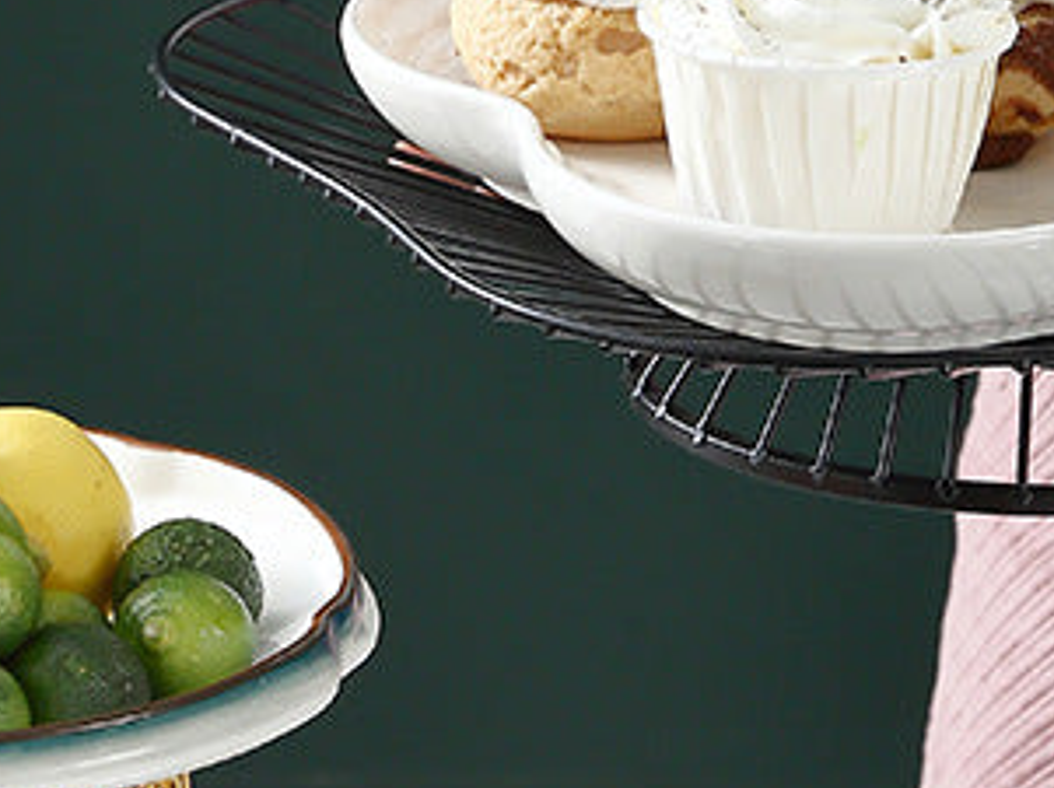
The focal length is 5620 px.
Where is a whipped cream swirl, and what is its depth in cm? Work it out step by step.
Location: (828, 15)
Edge pixels: (639, 12), (1013, 15)
Size in the image = sqrt((1013 - 639)^2 + (15 - 12)^2) = 374 px
True size ≈ 7.3 cm
Depth = focal length * true size / size in the image = 5620 * 7.3 / 374 = 109.7 cm
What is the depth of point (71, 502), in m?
1.079
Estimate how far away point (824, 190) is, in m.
1.077
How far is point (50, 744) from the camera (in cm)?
100.8
